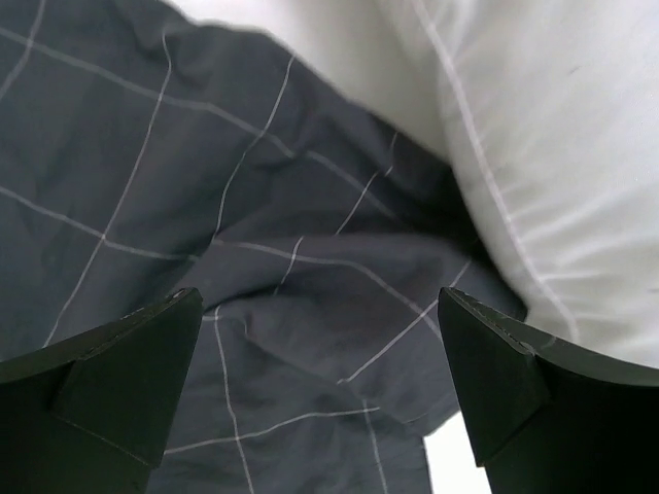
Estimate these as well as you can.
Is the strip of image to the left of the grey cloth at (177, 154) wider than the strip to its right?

no

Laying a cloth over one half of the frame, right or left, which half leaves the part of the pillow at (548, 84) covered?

right

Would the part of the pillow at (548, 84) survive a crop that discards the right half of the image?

no

